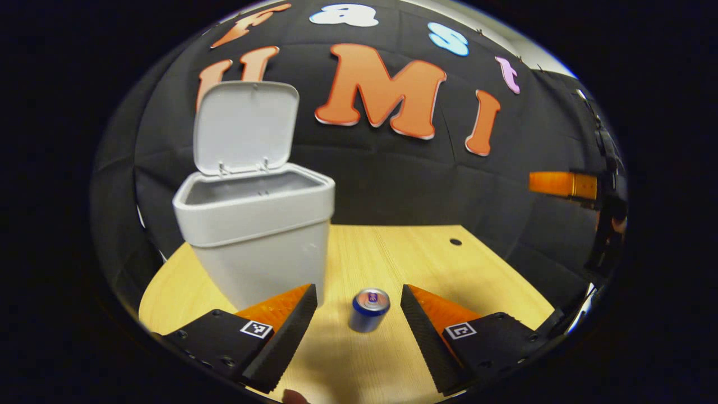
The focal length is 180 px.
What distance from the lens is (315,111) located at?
1.405 feet

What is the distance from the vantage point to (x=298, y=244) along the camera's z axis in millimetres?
235

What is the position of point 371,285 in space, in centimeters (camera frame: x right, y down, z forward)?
(3.0, 23.6, 42.2)

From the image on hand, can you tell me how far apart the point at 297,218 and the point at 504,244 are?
116.8cm

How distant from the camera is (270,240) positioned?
0.20 metres

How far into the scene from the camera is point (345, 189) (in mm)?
579

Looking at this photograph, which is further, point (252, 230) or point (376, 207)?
point (376, 207)

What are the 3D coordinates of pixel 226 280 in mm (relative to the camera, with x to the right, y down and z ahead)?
(-176, 113, 170)

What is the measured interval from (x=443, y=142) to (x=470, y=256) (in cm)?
48.6

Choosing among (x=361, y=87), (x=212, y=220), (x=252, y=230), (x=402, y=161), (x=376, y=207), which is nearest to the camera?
(x=212, y=220)

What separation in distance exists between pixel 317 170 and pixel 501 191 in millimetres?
879

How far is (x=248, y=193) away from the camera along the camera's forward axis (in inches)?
13.47

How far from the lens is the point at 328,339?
0.26 meters

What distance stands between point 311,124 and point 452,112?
47.2cm

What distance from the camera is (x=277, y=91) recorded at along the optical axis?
0.27 metres

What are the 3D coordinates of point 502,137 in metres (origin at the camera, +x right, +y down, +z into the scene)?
(0.653, -0.354, 0.560)

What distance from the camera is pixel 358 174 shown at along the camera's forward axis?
557 mm

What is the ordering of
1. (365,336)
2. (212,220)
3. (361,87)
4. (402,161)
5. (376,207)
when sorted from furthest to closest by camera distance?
(376,207)
(402,161)
(361,87)
(365,336)
(212,220)

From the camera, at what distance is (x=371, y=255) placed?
543mm

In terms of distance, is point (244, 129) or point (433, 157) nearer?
point (244, 129)

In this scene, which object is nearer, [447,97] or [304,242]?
[304,242]

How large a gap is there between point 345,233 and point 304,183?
0.36 meters

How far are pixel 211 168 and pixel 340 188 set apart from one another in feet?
1.29
